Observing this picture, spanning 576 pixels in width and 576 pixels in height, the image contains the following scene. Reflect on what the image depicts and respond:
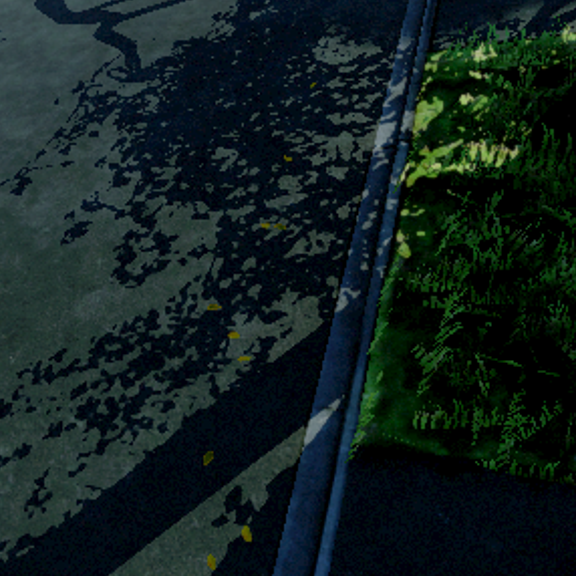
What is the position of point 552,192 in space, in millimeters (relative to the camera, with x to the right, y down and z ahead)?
(1943, -687, 5324)

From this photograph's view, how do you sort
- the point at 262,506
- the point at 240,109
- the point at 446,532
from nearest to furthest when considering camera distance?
the point at 446,532 → the point at 262,506 → the point at 240,109

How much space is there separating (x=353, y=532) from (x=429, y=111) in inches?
162

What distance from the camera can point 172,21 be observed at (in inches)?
335

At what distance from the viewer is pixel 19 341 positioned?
16.6ft

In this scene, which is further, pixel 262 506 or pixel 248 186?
pixel 248 186

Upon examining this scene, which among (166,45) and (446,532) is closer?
(446,532)

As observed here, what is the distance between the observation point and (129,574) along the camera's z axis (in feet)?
12.0

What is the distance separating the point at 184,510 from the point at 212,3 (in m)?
6.94

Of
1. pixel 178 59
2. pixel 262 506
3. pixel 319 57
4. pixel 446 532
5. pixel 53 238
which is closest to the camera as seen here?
pixel 446 532

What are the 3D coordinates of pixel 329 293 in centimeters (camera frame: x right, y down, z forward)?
(28, 6, 504)

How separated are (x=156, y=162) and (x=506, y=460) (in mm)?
4343

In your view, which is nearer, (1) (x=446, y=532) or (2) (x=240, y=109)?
(1) (x=446, y=532)

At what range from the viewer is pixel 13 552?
12.5 ft

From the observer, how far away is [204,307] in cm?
507

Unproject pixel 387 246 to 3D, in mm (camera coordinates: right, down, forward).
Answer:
(727, -294, 5219)

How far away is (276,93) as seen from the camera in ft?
22.9

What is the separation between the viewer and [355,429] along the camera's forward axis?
4190mm

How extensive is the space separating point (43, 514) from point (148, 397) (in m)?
1.08

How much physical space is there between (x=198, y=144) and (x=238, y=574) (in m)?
4.35

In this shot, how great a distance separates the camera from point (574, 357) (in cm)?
427

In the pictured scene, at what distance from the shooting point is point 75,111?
741 centimetres

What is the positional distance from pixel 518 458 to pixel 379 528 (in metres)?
0.90
